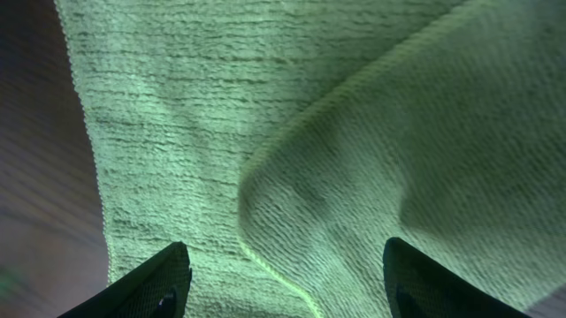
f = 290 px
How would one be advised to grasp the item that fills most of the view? Pinch a loose edge gently.
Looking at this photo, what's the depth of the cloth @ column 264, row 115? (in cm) Along the camera's viewing axis, the cloth @ column 264, row 115 is 11 centimetres out.
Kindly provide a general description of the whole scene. A green, textured cloth lies in overlapping layers across most of the view, with a corner of the upper layer pointing to the left. A dark brown surface is visible beyond the cloth on the left, and parts of a black gripper are seen at the bottom.
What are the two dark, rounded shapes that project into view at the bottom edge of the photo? They appear to be the black fingertips of the gripper.
